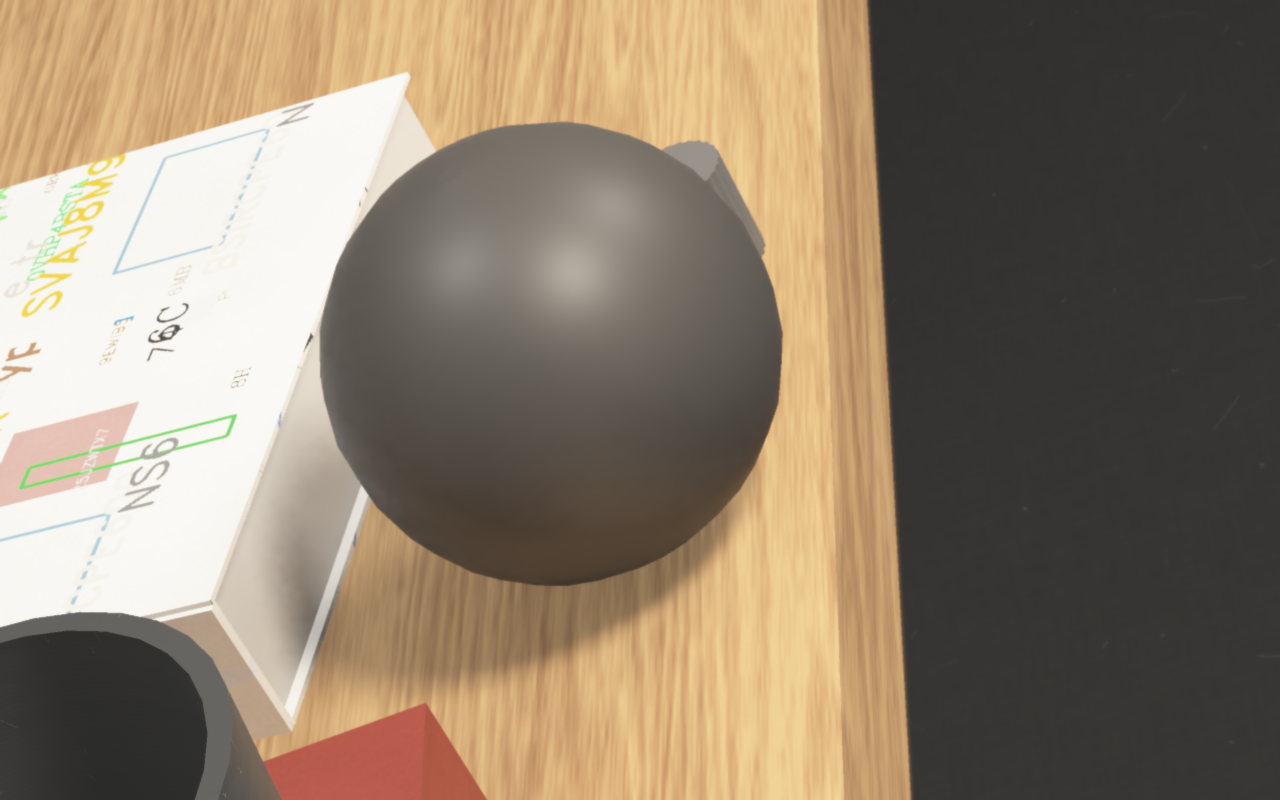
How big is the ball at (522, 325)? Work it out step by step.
Physical span ~ 6.6 cm
Endpoints: (386, 189), (714, 517)
Span in the image = sqrt((714 - 386)**2 + (517 - 189)**2) = 464 px
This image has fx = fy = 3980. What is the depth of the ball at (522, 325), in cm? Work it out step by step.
Distance = focal length * physical span / span in the image = 3980 * 6.6 / 464 = 56.6 cm
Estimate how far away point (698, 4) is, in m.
0.707
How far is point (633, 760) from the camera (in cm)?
54.9
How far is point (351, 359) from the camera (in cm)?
55.5
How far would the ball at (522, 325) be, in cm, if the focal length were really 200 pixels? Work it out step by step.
Distance = focal length * physical span / span in the image = 200 * 6.6 / 464 = 2.8 cm
